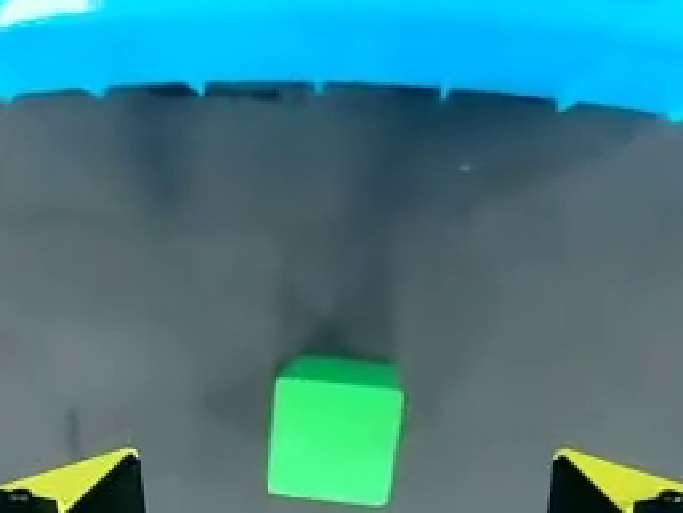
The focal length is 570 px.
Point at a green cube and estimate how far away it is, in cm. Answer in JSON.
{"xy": [333, 405], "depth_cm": 12.5}
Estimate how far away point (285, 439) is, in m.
0.126
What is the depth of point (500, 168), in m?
0.152
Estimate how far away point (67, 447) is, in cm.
15.8
